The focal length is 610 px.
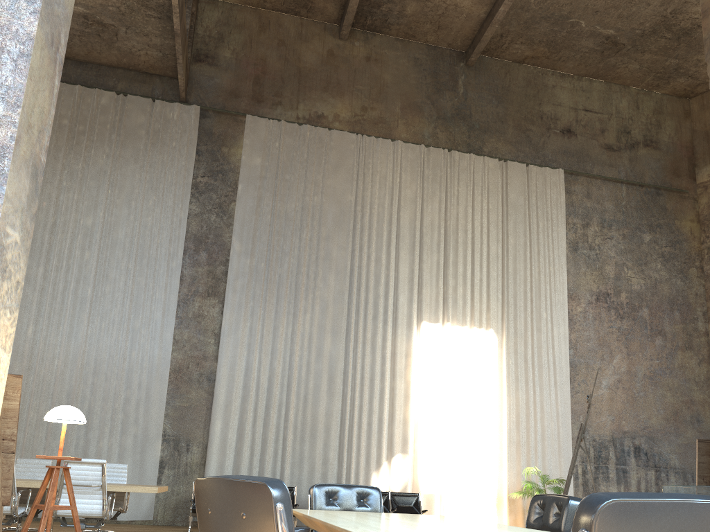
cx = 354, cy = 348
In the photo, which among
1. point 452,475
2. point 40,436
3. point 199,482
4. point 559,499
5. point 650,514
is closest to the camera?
point 650,514

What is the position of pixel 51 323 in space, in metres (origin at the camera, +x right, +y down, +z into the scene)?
(-5.73, -0.46, 11.51)

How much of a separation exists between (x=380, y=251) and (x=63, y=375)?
6812mm

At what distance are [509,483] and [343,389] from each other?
4057mm

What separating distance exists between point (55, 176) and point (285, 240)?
4.68m

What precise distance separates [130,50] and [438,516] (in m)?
12.2

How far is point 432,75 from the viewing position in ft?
48.5

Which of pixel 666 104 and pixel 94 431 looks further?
pixel 666 104

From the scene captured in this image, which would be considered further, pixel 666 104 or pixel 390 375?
pixel 666 104

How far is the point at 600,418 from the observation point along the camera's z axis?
546 inches

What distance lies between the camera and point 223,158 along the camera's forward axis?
13.1 metres

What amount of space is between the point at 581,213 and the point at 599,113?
2.93m

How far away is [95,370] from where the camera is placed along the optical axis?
1150cm

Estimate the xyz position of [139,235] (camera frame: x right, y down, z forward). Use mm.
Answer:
(-4325, -2254, 12202)

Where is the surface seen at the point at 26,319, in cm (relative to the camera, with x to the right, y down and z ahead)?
(-615, -54, 1142)

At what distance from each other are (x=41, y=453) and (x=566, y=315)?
445 inches

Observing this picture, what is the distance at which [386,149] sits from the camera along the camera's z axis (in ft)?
45.5

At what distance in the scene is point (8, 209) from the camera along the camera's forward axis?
3.70m

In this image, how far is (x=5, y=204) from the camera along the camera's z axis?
11.9 feet

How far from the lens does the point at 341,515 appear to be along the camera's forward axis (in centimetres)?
357

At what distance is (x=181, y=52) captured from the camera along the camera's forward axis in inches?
457

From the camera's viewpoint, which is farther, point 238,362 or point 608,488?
point 608,488

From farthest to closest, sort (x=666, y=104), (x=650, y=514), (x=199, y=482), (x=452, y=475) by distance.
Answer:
1. (x=666, y=104)
2. (x=452, y=475)
3. (x=199, y=482)
4. (x=650, y=514)
